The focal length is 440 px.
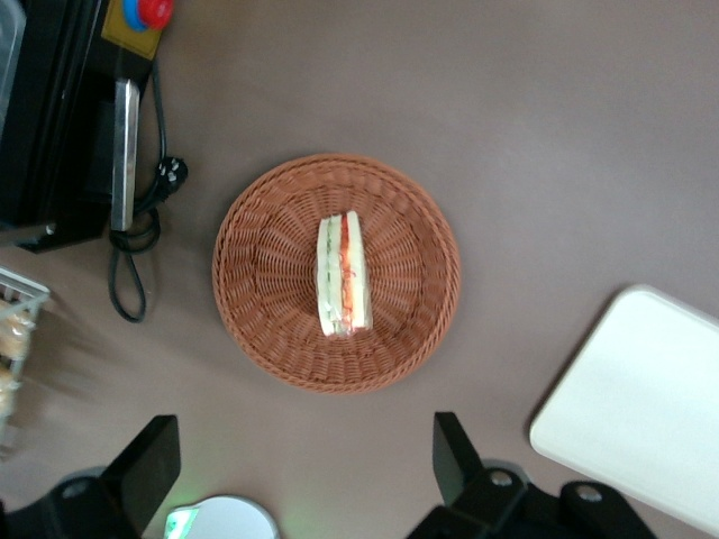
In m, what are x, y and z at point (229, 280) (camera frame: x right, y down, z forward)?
(-0.163, 0.006, 0.533)

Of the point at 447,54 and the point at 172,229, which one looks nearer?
the point at 447,54

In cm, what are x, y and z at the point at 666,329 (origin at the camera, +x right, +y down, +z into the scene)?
(39.8, 7.1, 56.7)

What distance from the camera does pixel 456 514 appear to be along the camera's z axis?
86mm

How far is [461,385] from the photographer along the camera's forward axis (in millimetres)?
602

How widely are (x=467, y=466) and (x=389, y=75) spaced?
48.8cm

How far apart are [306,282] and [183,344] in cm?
20.1

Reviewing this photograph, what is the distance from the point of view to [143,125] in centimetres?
53.2

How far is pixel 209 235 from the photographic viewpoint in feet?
1.852

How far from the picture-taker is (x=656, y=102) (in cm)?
50.6

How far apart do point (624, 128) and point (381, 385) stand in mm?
425

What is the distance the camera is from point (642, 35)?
490 mm

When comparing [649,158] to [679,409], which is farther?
[679,409]

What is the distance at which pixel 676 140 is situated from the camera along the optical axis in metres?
0.514

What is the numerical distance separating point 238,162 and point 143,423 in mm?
409

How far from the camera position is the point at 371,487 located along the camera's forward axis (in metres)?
0.647

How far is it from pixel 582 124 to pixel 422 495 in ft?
1.813

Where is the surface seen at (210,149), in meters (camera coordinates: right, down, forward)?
(-0.188, -0.156, 0.538)

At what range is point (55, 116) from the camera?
0.411 metres

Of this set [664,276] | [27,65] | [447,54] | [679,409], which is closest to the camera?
[27,65]

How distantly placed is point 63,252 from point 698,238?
2.689 feet

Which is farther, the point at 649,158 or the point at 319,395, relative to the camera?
the point at 319,395

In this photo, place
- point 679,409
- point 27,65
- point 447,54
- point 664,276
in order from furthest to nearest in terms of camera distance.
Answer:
point 679,409 → point 664,276 → point 447,54 → point 27,65
